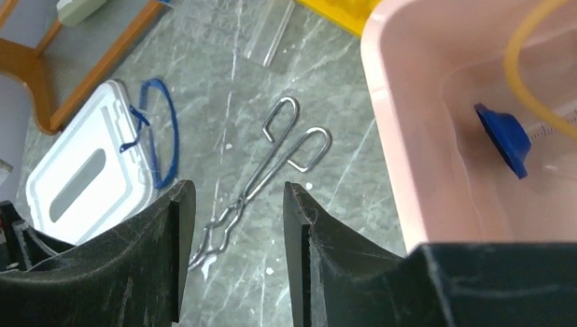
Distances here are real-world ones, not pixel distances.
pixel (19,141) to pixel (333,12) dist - 66.5 centimetres
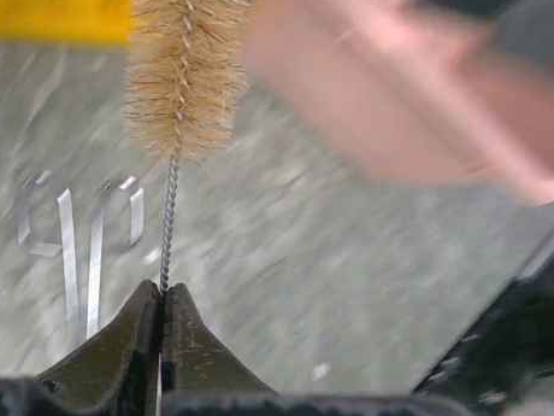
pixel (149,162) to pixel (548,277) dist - 39.6 centimetres
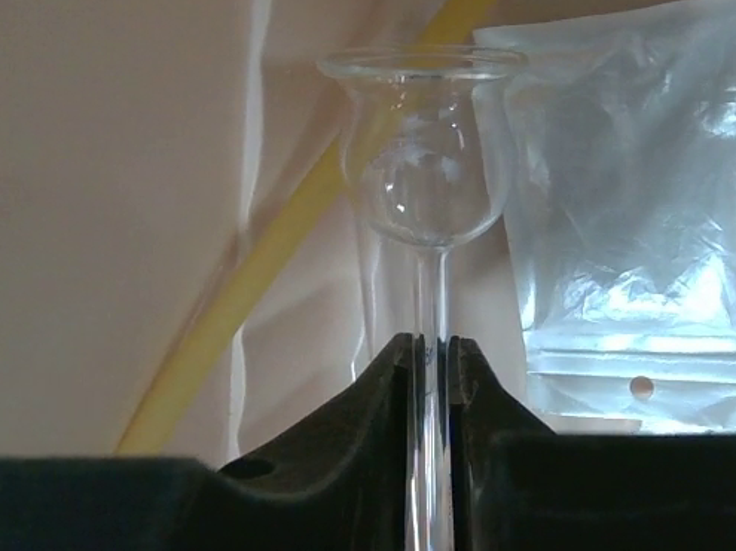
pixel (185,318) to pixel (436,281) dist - 9.7 centimetres
